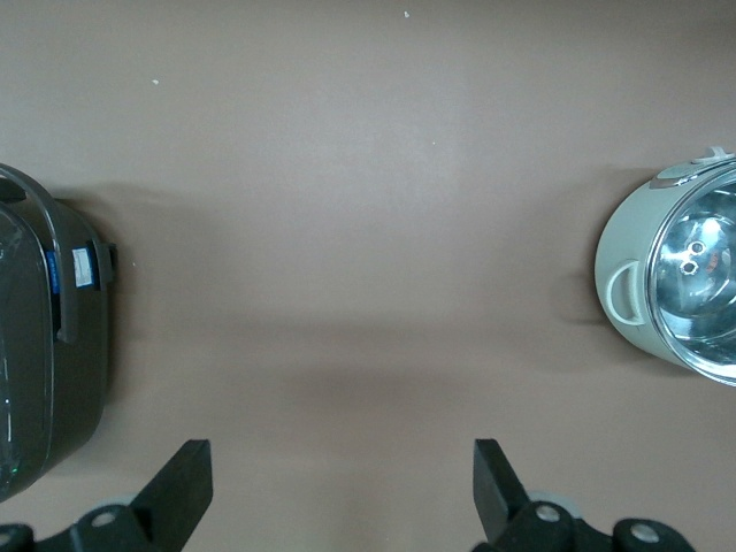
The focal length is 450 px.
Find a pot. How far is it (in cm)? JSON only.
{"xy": [627, 246], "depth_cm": 50.7}
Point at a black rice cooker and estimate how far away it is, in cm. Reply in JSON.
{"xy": [47, 345], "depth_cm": 47.1}
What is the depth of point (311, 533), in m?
0.66
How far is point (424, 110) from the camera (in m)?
0.58
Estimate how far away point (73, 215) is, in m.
0.53
